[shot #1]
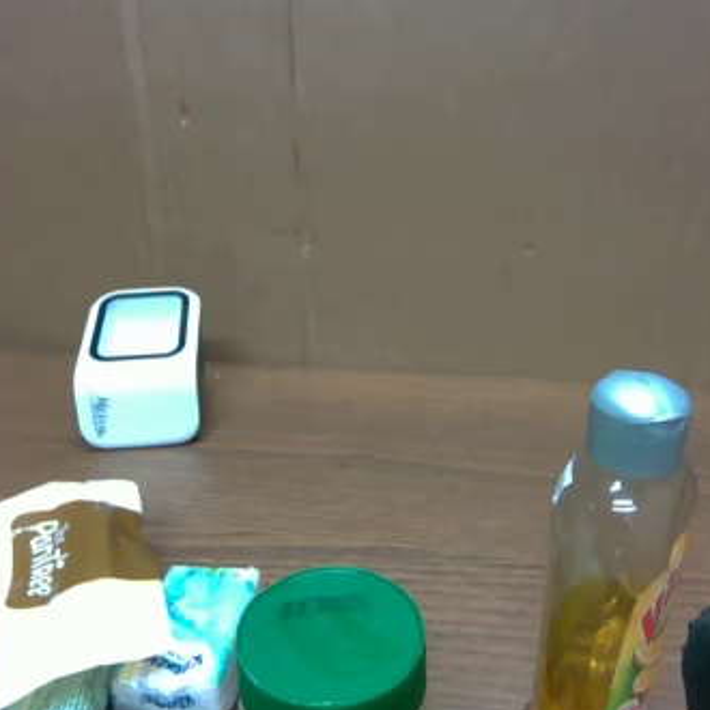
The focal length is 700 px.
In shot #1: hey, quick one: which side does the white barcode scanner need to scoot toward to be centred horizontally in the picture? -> Right.
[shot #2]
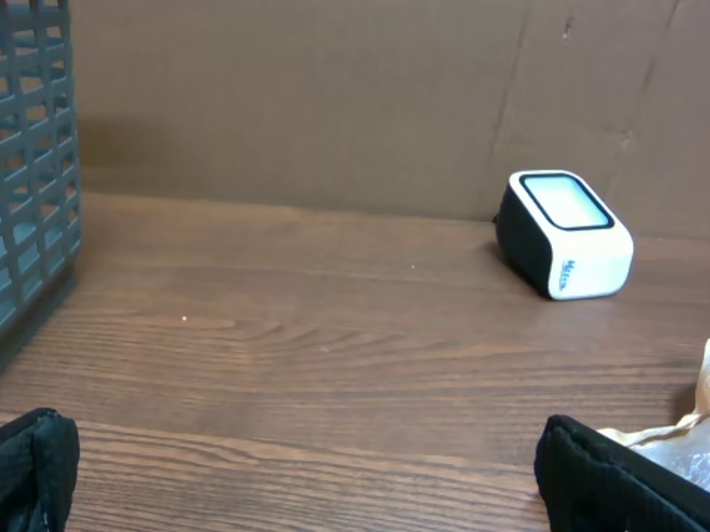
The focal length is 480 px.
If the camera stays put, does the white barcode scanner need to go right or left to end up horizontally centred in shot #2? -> Left.
